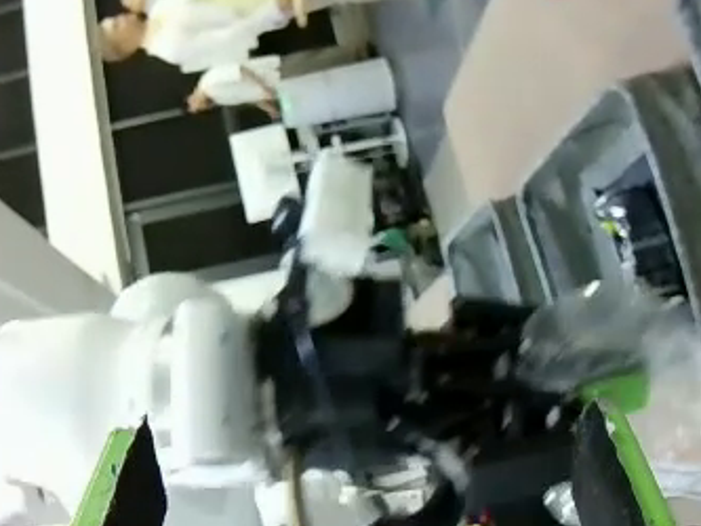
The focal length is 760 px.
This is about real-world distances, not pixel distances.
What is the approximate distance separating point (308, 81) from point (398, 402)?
504.2 centimetres

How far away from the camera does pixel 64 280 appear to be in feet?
15.972

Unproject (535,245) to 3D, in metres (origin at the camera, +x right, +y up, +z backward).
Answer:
(0.193, 0.018, -0.792)

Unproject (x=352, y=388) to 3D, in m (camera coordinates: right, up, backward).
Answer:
(0.001, -0.053, -0.327)

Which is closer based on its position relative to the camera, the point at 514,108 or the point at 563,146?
the point at 563,146

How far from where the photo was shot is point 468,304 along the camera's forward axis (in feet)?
1.280

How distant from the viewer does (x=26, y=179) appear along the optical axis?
632.2 centimetres

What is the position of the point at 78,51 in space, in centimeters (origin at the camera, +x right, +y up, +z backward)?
(-240.1, 187.4, -640.8)

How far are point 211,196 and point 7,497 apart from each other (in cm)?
395.0

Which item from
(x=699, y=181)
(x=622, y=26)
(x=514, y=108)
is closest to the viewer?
(x=699, y=181)

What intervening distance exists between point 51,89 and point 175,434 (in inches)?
267.59

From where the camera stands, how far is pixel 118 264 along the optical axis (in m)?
6.367

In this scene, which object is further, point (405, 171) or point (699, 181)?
point (405, 171)

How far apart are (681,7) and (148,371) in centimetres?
37.6

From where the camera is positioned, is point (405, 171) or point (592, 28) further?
point (405, 171)

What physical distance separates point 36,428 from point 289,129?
5423mm

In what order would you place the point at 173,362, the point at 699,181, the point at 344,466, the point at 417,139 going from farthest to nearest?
the point at 417,139, the point at 699,181, the point at 344,466, the point at 173,362

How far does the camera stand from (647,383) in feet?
1.126

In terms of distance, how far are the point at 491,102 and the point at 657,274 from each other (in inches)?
19.70

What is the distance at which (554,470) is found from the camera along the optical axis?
0.308 meters

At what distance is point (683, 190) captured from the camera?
516mm

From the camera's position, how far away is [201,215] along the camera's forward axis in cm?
668.8

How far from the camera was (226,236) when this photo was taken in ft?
21.815
